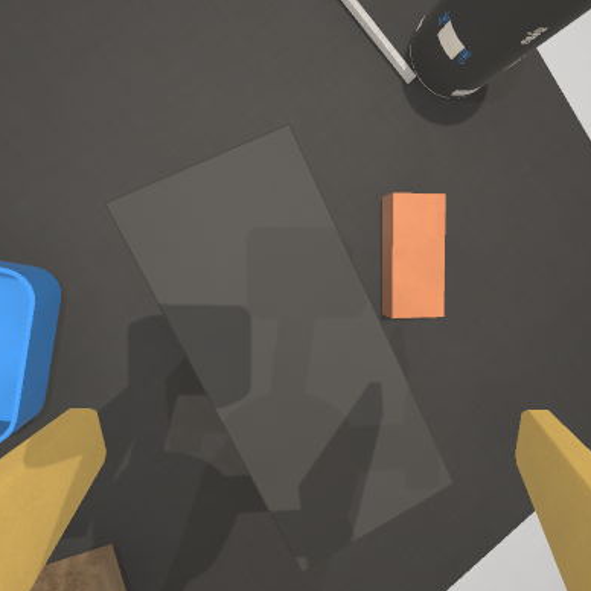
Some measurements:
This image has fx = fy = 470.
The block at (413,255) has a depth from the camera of 265 millimetres.
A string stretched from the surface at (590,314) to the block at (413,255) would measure 144 millimetres.
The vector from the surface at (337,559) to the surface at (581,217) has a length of 276 millimetres.
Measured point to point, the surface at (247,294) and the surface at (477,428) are 194 millimetres apart.
